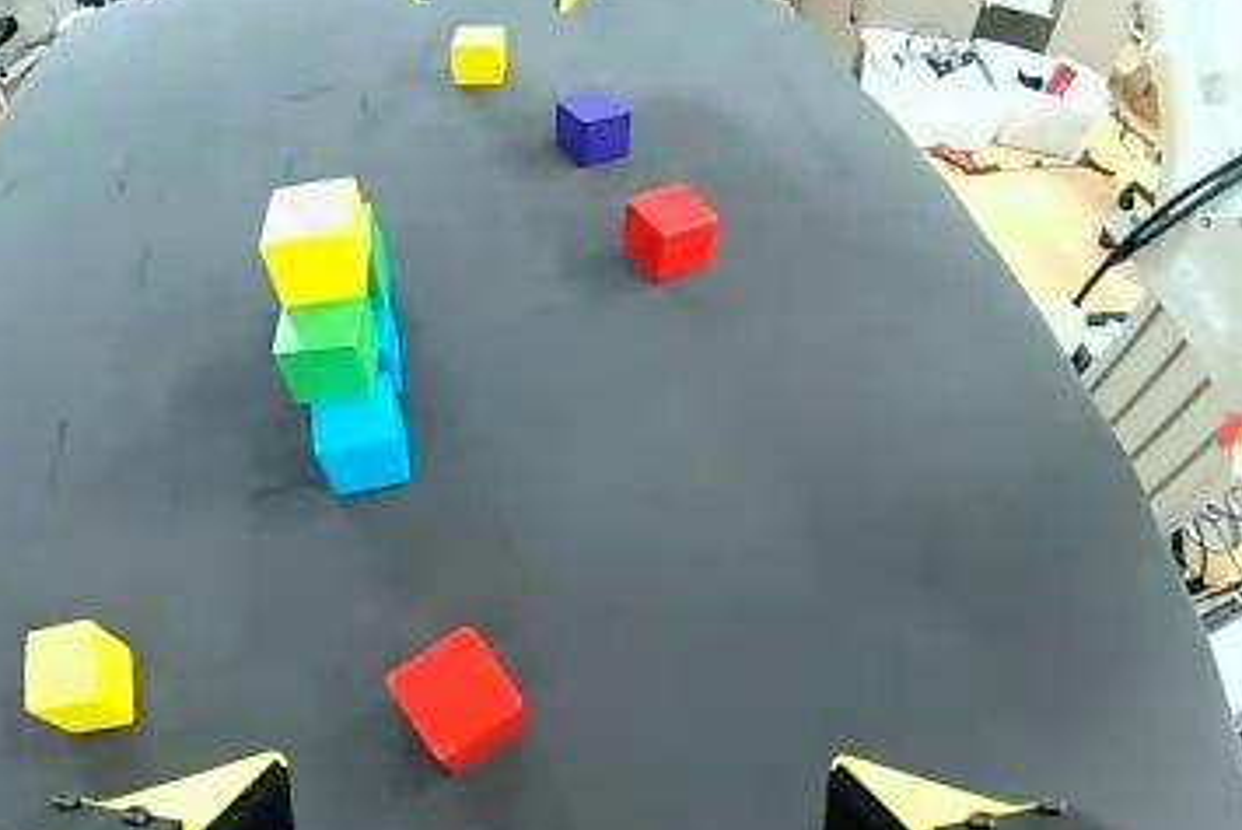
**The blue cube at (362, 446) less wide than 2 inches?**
yes

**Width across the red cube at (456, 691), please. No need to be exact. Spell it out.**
one inch

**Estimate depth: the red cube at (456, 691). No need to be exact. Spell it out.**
eight inches

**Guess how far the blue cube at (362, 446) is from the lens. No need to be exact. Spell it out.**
ten inches

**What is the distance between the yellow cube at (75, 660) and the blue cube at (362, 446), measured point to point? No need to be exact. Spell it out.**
five inches

